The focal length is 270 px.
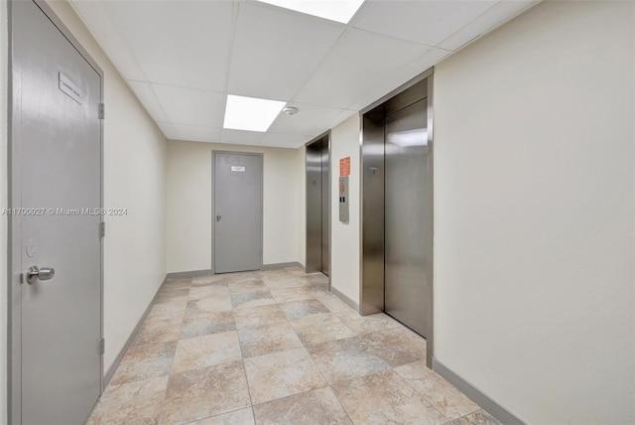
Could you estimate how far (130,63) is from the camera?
6.85ft

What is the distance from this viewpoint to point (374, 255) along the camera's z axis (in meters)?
3.33

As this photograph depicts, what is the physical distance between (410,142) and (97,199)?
2800 millimetres

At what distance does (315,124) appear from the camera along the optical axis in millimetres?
3750

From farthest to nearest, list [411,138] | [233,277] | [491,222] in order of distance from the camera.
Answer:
[233,277], [411,138], [491,222]

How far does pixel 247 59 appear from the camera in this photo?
2.03 m

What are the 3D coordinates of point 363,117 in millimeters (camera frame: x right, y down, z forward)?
(548, -1126, 3172)

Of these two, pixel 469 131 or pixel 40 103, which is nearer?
pixel 40 103

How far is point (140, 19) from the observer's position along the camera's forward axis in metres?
1.59

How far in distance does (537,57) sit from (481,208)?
0.90m

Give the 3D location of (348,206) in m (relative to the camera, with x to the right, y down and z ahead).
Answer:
(0.42, -0.09, 3.57)

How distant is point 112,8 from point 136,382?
253cm

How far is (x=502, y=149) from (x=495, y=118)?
8.3 inches

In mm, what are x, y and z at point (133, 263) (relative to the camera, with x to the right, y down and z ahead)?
(-1845, 512, 2676)

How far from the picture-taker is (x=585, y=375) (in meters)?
1.32

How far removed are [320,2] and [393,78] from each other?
108 centimetres

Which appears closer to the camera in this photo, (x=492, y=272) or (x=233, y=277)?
(x=492, y=272)

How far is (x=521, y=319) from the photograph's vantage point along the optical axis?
1.59m

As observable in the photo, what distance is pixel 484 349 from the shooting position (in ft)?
5.96

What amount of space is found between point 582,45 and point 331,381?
8.39ft

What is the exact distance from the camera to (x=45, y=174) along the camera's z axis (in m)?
1.28

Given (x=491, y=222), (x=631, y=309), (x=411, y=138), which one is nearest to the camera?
(x=631, y=309)

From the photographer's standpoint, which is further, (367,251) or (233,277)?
(233,277)
